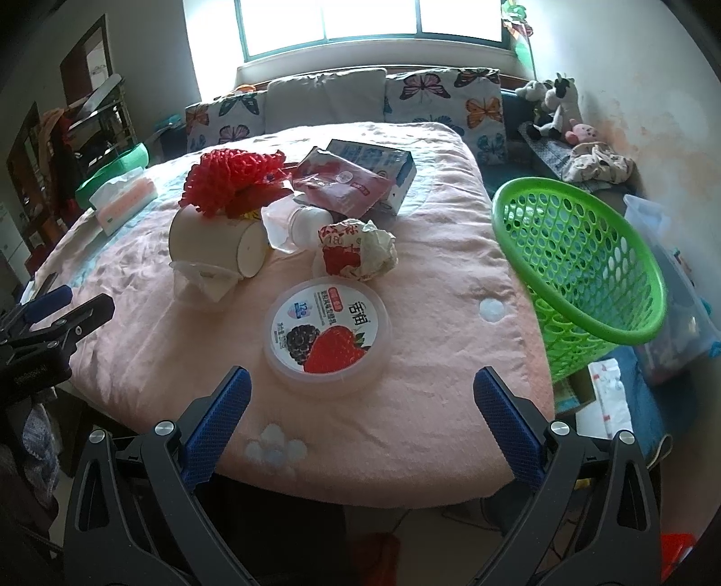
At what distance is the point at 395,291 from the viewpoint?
8.74 inches

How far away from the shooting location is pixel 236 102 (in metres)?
1.04

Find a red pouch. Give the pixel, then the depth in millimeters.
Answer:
[343, 183], 258 millimeters

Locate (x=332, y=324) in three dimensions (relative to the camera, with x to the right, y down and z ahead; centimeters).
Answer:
(-2.0, 2.2, 18.4)

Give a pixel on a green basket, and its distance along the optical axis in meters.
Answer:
(581, 270), 0.358 meters

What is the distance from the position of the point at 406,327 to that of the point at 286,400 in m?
0.10

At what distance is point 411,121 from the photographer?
3.378 ft

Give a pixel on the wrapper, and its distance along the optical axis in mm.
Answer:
(355,250), 201 mm

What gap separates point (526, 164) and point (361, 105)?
837 millimetres

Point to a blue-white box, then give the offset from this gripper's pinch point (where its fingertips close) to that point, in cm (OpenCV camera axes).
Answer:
(383, 164), offset (2.1, -16.9, 14.1)

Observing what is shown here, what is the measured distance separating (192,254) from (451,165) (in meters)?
0.37

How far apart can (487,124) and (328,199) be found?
3.798ft

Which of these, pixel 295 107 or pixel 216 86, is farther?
pixel 216 86

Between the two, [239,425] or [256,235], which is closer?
[239,425]

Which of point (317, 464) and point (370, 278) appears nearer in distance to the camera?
point (317, 464)

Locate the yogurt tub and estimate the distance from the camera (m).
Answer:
[326, 336], 0.178 m

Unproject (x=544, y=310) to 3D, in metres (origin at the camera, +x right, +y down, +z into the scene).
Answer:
(0.167, 0.018, 0.216)

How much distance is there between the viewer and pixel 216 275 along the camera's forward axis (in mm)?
209

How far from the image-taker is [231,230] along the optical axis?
0.21 metres

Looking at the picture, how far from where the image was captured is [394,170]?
10.40 inches

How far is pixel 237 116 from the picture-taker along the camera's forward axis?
3.516 feet

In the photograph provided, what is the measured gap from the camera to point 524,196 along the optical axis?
1.068 ft
